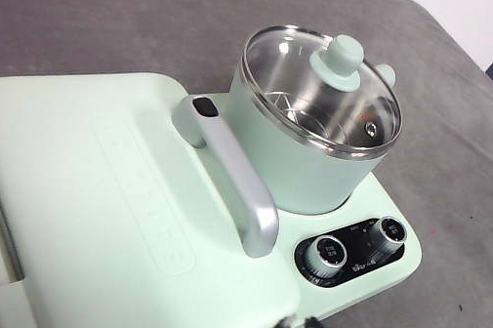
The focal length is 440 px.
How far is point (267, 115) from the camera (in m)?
0.347
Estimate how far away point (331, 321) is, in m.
0.430
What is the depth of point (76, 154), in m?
0.315
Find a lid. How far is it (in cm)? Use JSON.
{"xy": [313, 83], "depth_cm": 38.8}
